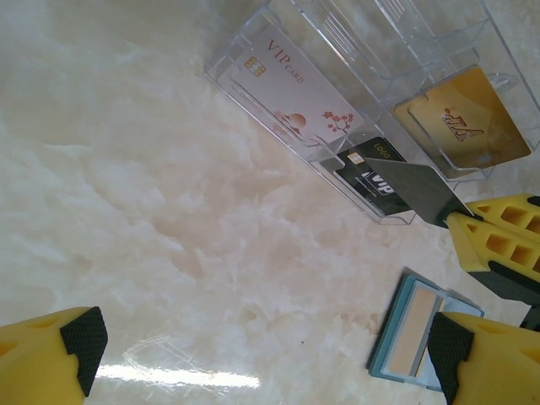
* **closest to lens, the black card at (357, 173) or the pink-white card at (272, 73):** the pink-white card
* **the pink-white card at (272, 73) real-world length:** 9 cm
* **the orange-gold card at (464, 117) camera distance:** 22 cm
